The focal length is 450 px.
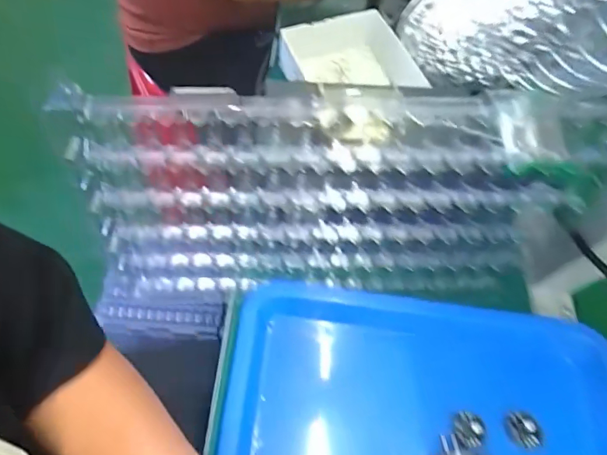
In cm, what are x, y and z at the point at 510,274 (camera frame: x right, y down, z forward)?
(19.2, 4.3, 43.9)

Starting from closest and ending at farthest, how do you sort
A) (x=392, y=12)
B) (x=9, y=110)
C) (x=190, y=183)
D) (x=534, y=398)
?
(x=190, y=183) < (x=534, y=398) < (x=392, y=12) < (x=9, y=110)

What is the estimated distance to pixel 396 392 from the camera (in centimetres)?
42.0

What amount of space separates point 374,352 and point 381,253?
96 mm

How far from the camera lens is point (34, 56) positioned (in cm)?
152.6

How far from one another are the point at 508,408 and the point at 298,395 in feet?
0.588

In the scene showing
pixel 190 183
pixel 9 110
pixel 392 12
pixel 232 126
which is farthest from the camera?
pixel 9 110

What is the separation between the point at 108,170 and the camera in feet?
0.977

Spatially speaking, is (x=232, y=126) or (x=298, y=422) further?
(x=298, y=422)

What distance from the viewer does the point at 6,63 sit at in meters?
1.532

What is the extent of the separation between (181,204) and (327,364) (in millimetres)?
208

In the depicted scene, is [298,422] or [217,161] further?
[298,422]

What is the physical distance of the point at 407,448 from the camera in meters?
0.406

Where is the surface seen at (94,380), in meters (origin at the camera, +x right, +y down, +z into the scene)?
(-0.151, 0.110, 0.317)

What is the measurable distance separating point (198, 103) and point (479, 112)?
12.89 inches

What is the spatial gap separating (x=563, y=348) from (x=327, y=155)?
27.9cm

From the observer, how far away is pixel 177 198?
32.9 centimetres

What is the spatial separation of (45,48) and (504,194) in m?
1.709

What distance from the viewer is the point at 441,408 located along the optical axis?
412 millimetres

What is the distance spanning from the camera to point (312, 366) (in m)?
0.426

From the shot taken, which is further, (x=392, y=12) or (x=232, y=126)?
(x=392, y=12)

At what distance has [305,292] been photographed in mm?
422

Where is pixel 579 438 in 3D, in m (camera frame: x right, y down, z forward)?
(0.221, 0.170, 0.392)
